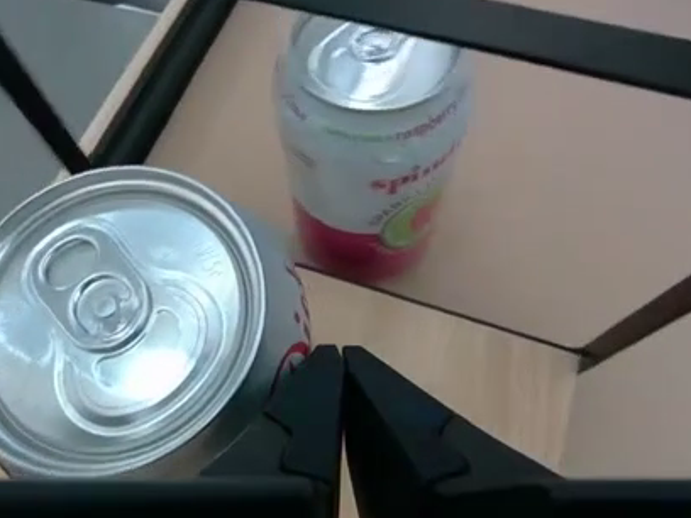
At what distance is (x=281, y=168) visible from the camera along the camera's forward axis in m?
0.30

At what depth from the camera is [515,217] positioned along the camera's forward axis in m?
0.28

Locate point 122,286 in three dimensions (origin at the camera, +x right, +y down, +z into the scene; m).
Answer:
(-0.045, 0.006, 0.107)

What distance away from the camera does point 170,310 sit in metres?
0.11

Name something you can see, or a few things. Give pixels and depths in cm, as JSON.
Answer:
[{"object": "silver-topped can", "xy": [121, 346], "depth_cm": 10.2}]

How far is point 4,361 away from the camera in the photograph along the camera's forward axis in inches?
4.03

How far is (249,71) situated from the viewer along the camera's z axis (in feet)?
1.07

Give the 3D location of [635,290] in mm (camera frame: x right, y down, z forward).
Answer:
(132, 15, 265)

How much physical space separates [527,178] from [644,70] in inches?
8.17

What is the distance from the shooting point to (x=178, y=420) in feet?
0.32

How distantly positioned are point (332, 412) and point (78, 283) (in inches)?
2.51

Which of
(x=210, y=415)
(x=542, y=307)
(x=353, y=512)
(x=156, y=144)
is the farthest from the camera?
(x=156, y=144)

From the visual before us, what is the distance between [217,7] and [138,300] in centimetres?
28.8

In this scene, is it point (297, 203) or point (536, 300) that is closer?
point (297, 203)

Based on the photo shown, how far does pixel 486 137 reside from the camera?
0.30m

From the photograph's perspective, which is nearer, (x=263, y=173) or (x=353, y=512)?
(x=353, y=512)

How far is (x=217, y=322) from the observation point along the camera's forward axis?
0.343 feet

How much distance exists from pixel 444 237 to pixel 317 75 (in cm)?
13.7
